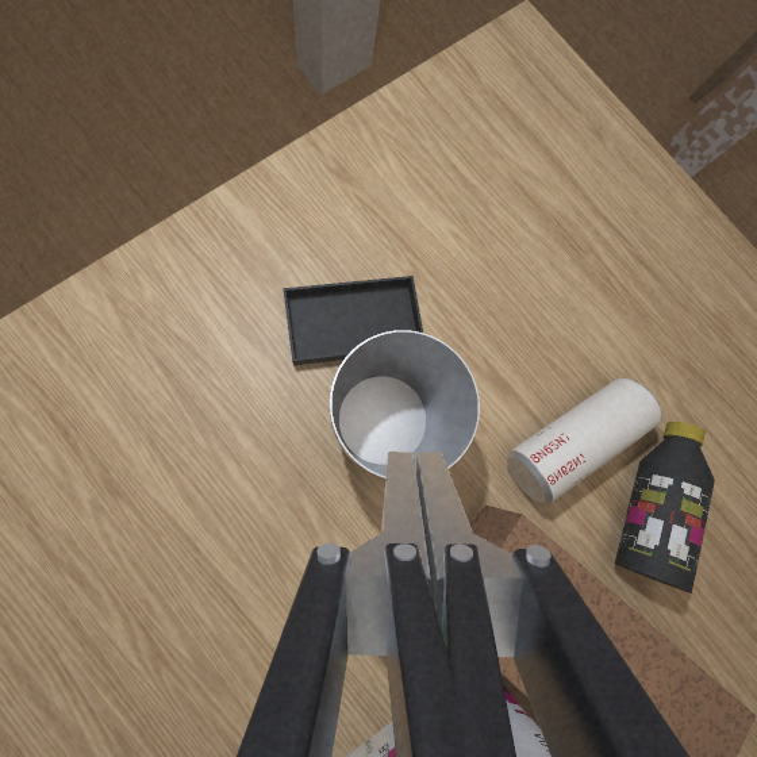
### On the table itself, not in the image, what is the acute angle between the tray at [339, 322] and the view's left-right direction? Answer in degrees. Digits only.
9

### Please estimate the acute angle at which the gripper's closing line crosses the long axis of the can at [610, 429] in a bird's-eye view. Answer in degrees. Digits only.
32

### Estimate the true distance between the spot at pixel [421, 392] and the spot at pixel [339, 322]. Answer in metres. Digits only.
0.099

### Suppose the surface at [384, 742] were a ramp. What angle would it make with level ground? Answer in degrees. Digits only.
90

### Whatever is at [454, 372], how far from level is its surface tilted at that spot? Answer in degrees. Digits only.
88

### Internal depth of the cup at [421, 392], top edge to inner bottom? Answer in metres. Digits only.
0.109

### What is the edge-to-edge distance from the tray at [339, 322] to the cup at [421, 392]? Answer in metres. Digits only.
0.017

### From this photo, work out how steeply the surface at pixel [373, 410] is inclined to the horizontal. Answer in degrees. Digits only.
0

